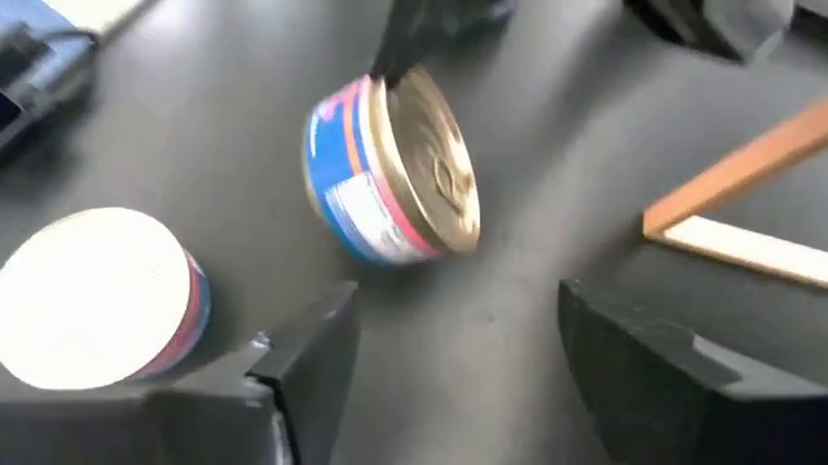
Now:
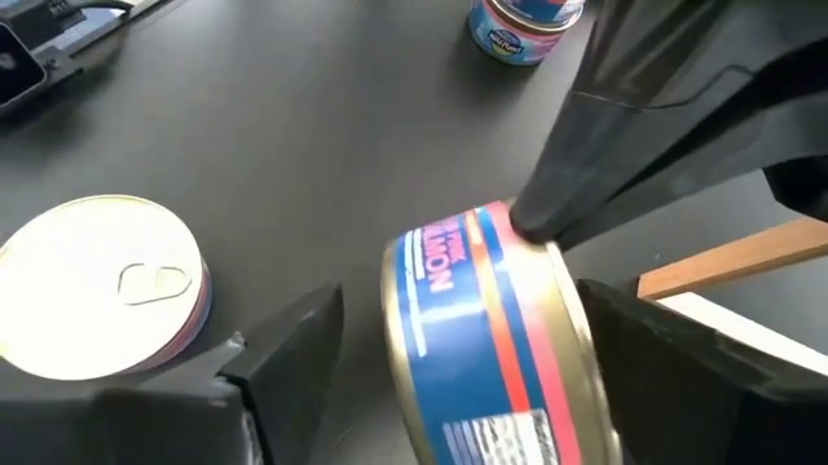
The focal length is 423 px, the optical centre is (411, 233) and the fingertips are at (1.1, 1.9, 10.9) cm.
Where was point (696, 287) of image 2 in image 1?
[702, 208]
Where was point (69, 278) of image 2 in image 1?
[67, 292]
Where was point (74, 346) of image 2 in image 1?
[80, 355]
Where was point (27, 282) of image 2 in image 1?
[29, 299]
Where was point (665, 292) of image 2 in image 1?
[670, 221]
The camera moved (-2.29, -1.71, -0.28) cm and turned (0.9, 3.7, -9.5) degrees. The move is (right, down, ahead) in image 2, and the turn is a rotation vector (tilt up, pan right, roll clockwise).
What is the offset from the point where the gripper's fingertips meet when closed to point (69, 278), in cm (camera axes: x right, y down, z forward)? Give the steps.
Match in image 1: (67, 292)
Lens distortion: small
With the camera's turn undone = (67, 292) rotated by (-0.9, -3.7, 9.5) degrees = (13, 239)
Shift in x = 13 − 69 = -56 px
Pixels from centre = 13 − 411 = -398 px
Depth = (focal length × move right − pixels from centre × move ahead) / shift = (423 × (-2.29) − (-398) × (-0.28)) / (-56) = (-968.67 − 111.44) / (-56) = -1080.11 / (-56) = 19.3 cm
Right of the camera ≈ -15.9 cm
Down from the camera ≈ 2.1 cm
From the fingertips = (right, down, depth) − fingertips = (-15.9, 2.1, 19.3) − (1.1, 1.9, 10.9) = (-17.0, 0.2, 8.4) cm
Between the fingers? no
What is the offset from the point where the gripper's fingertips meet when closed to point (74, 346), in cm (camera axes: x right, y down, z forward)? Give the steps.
Match in image 1: (80, 355)
Lens distortion: small
With the camera's turn undone = (80, 355) rotated by (-0.9, -3.7, 9.5) degrees = (15, 307)
Shift in x = 15 − 74 = -59 px
Pixels from centre = 15 − 411 = -396 px
Depth = (focal length × move right − pixels from centre × move ahead) / shift = (423 × (-2.29) − (-396) × (-0.28)) / (-59) = (-968.67 − 110.88) / (-59) = -1079.55 / (-59) = 18.3 cm
Right of the camera ≈ -14.8 cm
Down from the camera ≈ 5.0 cm
From the fingertips = (right, down, depth) − fingertips = (-14.8, 5.0, 18.3) − (1.1, 1.9, 10.9) = (-15.9, 3.1, 7.4) cm
Between the fingers? no
